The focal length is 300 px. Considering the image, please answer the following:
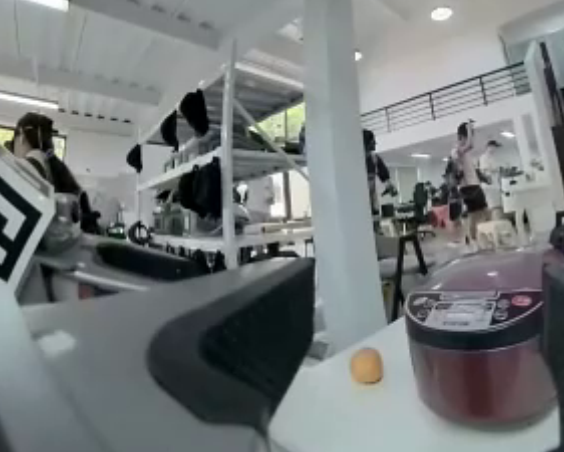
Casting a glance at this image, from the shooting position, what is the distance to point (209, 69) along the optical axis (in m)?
3.042

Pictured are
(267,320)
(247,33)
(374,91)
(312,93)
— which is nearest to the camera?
(267,320)

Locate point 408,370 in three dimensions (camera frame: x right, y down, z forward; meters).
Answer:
(0.239, 0.326, 0.633)

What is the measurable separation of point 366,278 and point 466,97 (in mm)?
5474

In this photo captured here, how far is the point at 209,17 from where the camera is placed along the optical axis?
8.244 ft

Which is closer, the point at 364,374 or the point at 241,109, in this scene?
the point at 364,374

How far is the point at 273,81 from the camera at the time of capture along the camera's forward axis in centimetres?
162.1

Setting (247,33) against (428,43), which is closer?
(247,33)

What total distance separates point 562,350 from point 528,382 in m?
0.340

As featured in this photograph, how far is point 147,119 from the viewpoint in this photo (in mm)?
4938

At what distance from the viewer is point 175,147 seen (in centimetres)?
204.6

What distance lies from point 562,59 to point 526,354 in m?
6.629

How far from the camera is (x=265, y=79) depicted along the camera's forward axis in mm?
1593

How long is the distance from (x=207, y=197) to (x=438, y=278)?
3.864 ft

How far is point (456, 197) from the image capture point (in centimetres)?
337.2

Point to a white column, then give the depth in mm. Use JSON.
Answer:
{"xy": [342, 175], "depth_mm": 1539}

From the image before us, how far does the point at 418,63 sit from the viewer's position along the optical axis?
5733 millimetres

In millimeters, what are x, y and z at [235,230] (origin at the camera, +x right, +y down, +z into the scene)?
(-292, 28, 2118)
